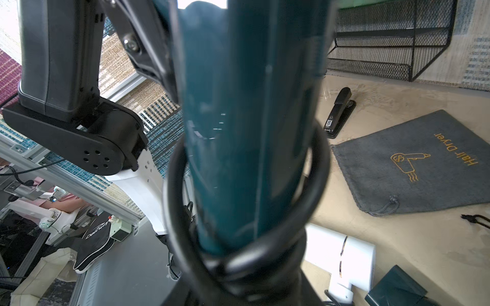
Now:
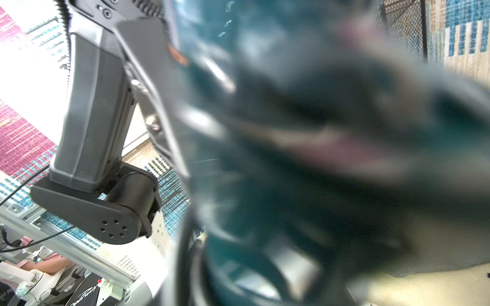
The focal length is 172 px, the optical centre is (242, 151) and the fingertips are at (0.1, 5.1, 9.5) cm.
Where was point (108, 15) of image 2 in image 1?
out of view
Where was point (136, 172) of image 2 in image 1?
[118, 109]
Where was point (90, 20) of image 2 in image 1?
out of view
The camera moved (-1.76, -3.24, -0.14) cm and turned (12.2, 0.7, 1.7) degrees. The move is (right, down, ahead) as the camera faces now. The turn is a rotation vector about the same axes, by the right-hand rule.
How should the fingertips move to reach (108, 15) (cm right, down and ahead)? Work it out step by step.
Same point in image 1: out of view, so can't triangulate
Estimated depth ~ 14.1 cm
Right of the camera ~ -11.0 cm
Down from the camera ~ -10.4 cm
From the fingertips = (right, down, depth) - fingertips = (-11.0, -10.4, 14.1) - (0.1, 5.1, 9.5) = (-11.1, -15.5, 4.6) cm
If I closed now, would that point be between the fingertips? no
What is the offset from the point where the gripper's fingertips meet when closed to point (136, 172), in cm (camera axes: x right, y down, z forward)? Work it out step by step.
Same point in image 1: (118, 109)
Lens distortion: small, but non-square pixels can throw off triangulation
Estimated depth ~ 28.6 cm
Right of the camera ~ -17.5 cm
Down from the camera ~ 3.2 cm
From the fingertips = (right, down, depth) - fingertips = (-17.5, 3.2, 28.6) - (0.1, 5.1, 9.5) = (-17.6, -1.9, 19.1) cm
If I closed now, would that point be between the fingertips? no
